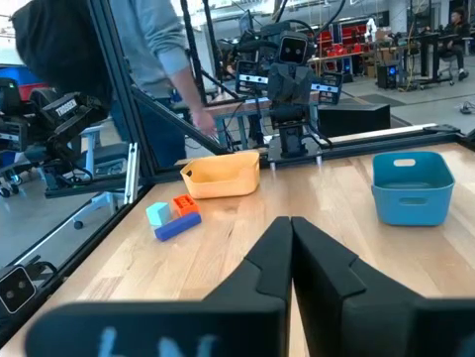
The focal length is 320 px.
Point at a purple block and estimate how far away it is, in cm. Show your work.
Pixel: (190, 219)
Edges: (156, 236), (199, 215)
Apparent size = sqrt((199 - 156)^2 + (236 - 215)^2) = 48 px
Real size ≈ 7.6 cm
Depth = focal length * real size / apparent size = 320 * 7.6 / 48 = 50.7 cm
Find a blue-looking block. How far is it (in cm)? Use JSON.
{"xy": [157, 212], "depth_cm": 55.1}
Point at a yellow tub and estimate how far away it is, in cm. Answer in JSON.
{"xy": [212, 174], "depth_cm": 69.9}
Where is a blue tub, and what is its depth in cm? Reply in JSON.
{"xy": [417, 198], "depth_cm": 41.1}
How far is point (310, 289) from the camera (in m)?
0.082
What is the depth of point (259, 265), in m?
0.069
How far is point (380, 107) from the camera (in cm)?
251.9
